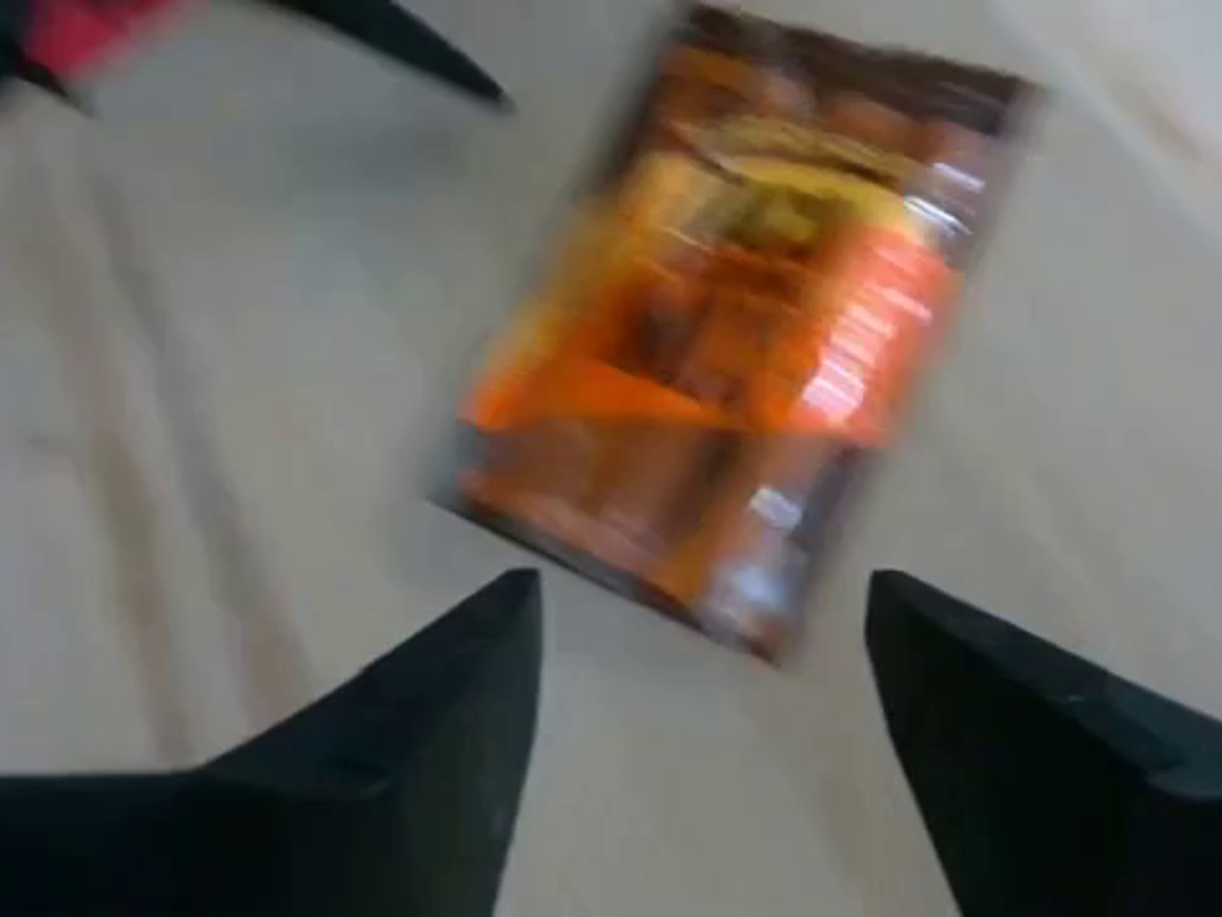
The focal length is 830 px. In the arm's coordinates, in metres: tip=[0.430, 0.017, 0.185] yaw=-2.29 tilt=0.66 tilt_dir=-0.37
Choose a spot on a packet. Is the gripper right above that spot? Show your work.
Packet: pixel (696, 383)
Where the gripper would land: (744, 620)
Error right in the image ≈ -0.006 m
Error up in the image ≈ 0.042 m
Image right, in the arm's axes = (cos(yaw), sin(yaw)) = (cos(-2.29), sin(-2.29)) = (-0.659, -0.752)
Image up, in the arm's axes = (-sin(yaw), cos(yaw)) = (0.752, -0.659)
Move = error right · image right + error up · image up = -0.006 · (-0.659, -0.752) + 0.042 · (0.752, -0.659) = (0.036, -0.023) m
Goal = tip + move = (0.430, 0.017) + (0.036, -0.023) = (0.466, -0.006) m
Length of the move = √(0.036² + (-0.023)²) = 0.043 m
Lined up (within 0.02 m)? 0.043 ≥ 0.02, so no
